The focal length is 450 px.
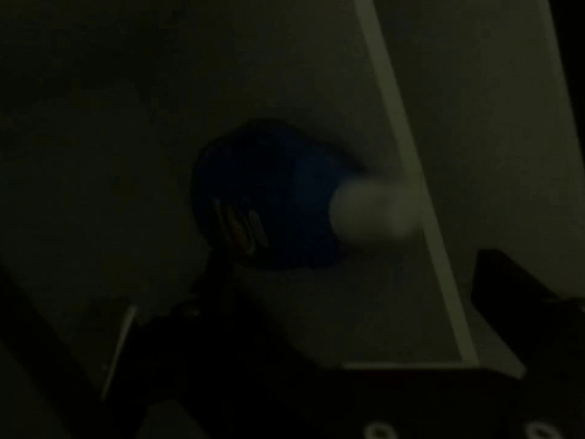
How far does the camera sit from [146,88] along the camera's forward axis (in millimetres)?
355

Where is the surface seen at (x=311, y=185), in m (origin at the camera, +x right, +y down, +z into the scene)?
(0.007, -0.013, 0.175)

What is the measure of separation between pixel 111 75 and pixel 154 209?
11.6 cm

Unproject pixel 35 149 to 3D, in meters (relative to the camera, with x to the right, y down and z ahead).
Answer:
(-0.203, -0.055, 0.345)

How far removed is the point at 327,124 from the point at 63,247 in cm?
27.3

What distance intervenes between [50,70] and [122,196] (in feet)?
0.406

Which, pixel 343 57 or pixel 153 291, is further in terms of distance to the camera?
pixel 153 291

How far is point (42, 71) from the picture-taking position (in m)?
0.278

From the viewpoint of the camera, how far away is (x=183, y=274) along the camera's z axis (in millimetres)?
412

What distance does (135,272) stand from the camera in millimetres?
393

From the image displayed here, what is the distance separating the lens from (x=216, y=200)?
213 millimetres

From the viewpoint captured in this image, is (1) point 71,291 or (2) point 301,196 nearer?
(2) point 301,196

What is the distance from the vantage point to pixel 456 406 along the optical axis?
83 mm

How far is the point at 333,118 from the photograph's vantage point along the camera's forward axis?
19.0cm

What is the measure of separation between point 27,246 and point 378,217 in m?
0.309

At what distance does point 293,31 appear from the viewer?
0.623 feet

